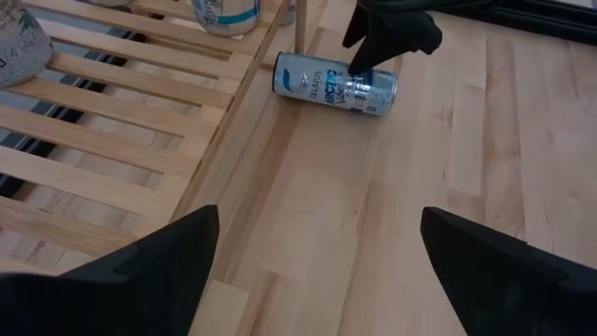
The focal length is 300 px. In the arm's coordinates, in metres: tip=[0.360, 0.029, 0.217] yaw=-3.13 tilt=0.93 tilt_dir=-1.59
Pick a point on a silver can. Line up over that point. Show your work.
Silver can: at (227, 17)
Spot straight below the gripper: (301, 314)
Error right in the image ≈ -0.062 m
Error up in the image ≈ 0.166 m
Image right, in the arm's axes = (cos(yaw), sin(yaw)) = (cos(-3.13), sin(-3.13)) = (-1.000, -0.012)
Image up, in the arm's axes = (-sin(yaw), cos(yaw)) = (0.012, -1.000)
Move = error right × image right + error up × image up = -0.062 × (-1.000, -0.012) + 0.166 × (0.012, -1.000) = (0.064, -0.165) m
Goal = tip + move = (0.360, 0.029) + (0.064, -0.165) = (0.424, -0.136) m
Length of the move = √(0.064² + (-0.165)²) = 0.177 m
Already lined up (within 0.02 m)? 0.177 ≥ 0.02, so no
